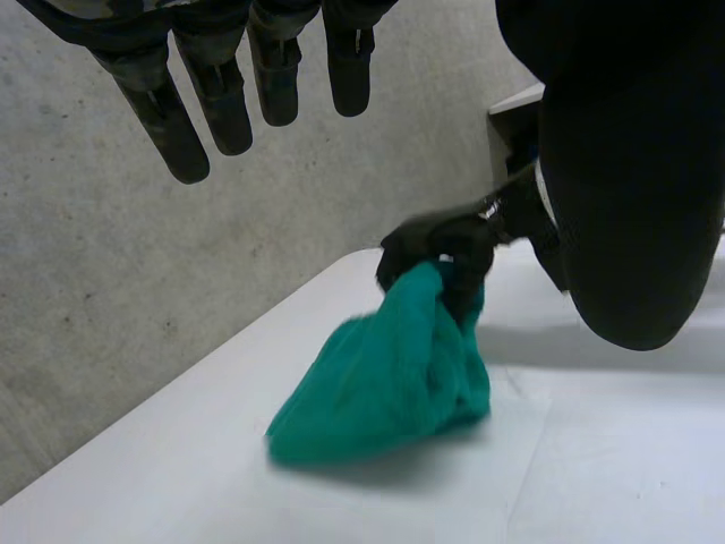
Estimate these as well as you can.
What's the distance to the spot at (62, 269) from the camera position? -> approximately 22 inches
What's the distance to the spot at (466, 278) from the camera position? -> approximately 14 inches
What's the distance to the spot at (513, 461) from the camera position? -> approximately 12 inches
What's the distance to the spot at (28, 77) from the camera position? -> approximately 22 inches
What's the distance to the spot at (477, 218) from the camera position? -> approximately 14 inches
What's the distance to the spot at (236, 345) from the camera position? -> approximately 28 inches
